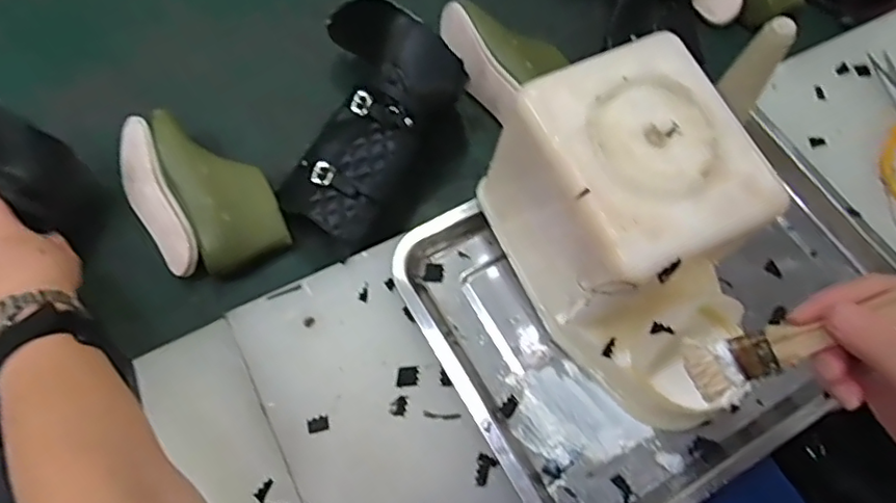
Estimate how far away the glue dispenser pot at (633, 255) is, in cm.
44.3
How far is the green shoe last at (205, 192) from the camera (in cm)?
57.4
